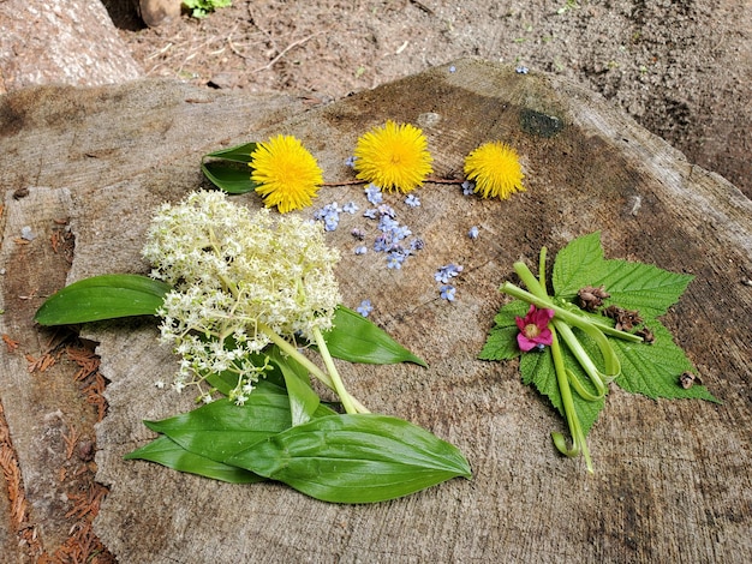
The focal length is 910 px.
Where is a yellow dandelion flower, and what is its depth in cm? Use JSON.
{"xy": [285, 173], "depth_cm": 49.4}
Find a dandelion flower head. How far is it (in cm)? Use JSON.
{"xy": [393, 157], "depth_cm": 50.4}
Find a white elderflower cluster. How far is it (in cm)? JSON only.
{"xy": [237, 285], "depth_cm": 44.7}
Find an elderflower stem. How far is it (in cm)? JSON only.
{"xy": [314, 367], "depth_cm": 43.8}
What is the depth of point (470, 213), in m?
0.503
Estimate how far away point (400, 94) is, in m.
0.562
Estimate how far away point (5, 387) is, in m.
0.445
